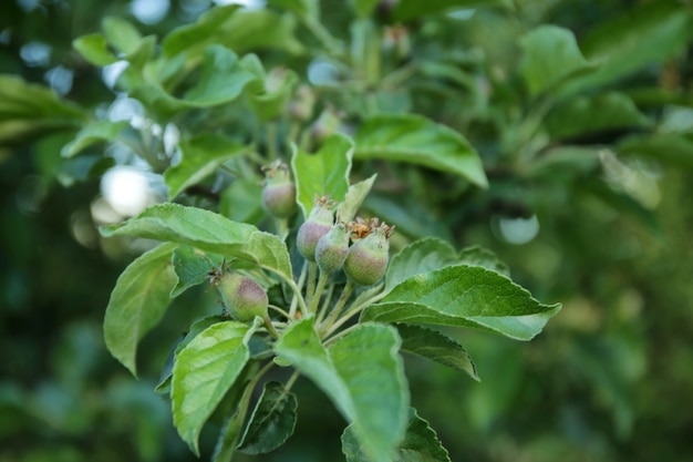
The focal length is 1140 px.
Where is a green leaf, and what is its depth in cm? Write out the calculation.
Position in the image: (463, 303)
Edges: (368, 307), (558, 309)
Apparent span = sqrt((558 - 368)^2 + (309 - 307)^2) = 190 px
Actual span: about 5.7 cm
Distance = focal length * actual span / apparent span = 1140 * 5.7 / 190 = 34.2 cm
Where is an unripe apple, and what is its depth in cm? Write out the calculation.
Position in the image: (314, 227)
Edges: (302, 255), (328, 198)
Apparent span = sqrt((328 - 302)^2 + (255 - 198)^2) = 63 px
Actual span: about 2.0 cm
Distance = focal length * actual span / apparent span = 1140 * 2.0 / 63 = 36.2 cm
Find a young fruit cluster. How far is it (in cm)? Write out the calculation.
Position in the image: (338, 247)
Edges: (301, 225), (386, 264)
Apparent span = sqrt((386 - 301)^2 + (264 - 225)^2) = 94 px
Actual span: about 2.9 cm
Distance = focal length * actual span / apparent span = 1140 * 2.9 / 94 = 35.2 cm
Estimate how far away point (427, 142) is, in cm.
47.1
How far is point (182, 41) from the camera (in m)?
0.458
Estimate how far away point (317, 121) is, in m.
0.487
